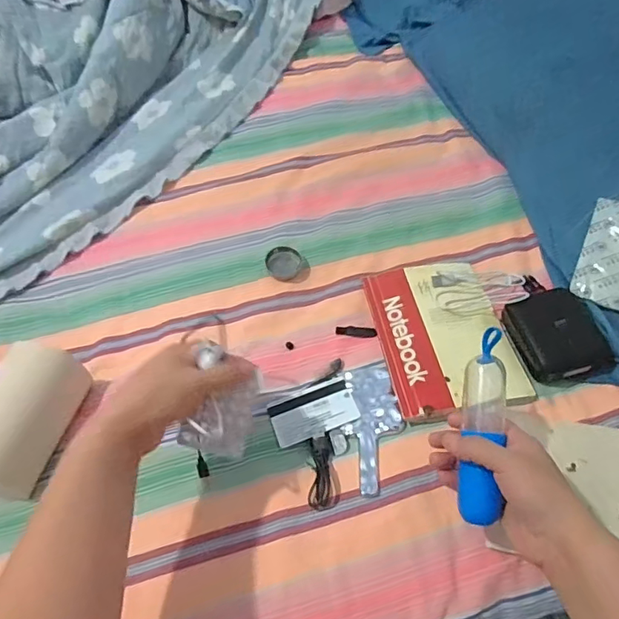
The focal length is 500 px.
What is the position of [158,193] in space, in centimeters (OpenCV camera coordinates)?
(-21.4, -16.5, 75.6)

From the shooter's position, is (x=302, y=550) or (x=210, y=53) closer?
(x=302, y=550)

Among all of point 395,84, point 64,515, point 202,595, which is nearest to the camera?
point 64,515

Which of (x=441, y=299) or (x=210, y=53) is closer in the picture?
(x=441, y=299)

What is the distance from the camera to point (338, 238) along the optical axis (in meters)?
0.676

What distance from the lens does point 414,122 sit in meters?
0.826

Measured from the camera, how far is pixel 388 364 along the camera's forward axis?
52.6cm

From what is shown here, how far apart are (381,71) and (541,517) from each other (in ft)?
2.708

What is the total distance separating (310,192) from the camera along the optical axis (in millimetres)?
712

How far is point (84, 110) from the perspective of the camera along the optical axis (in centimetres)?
77.6

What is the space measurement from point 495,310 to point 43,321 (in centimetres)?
52.7

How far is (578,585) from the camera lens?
30.9 centimetres

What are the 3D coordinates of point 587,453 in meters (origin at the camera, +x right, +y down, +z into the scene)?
(0.262, 0.136, 0.445)

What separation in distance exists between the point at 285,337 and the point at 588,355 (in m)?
0.336

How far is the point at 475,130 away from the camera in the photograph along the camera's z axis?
77.0cm

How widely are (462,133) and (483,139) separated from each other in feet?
0.145

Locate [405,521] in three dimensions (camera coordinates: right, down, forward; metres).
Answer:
(0.086, 0.189, 0.434)

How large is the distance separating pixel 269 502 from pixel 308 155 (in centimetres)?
53.2

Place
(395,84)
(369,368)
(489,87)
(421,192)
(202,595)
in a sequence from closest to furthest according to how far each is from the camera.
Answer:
1. (202,595)
2. (369,368)
3. (421,192)
4. (489,87)
5. (395,84)

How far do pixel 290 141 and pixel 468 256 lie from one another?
35.6 cm

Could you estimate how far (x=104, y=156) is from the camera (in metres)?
0.778

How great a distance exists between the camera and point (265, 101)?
2.824 ft

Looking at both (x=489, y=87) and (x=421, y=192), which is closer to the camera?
(x=421, y=192)
